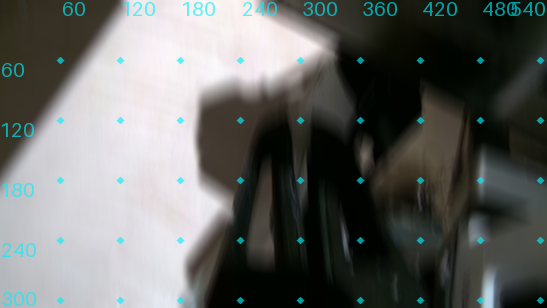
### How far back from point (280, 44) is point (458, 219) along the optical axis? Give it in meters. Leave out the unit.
0.158

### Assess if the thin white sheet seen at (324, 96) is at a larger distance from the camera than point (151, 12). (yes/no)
No

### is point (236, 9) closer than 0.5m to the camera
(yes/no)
Yes

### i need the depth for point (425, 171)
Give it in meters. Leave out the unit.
1.218

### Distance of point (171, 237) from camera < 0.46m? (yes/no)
Yes

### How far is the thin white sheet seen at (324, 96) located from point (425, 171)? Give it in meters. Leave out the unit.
1.161

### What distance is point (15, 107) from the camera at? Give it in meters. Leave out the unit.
0.260

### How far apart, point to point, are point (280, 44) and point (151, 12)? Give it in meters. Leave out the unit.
0.099

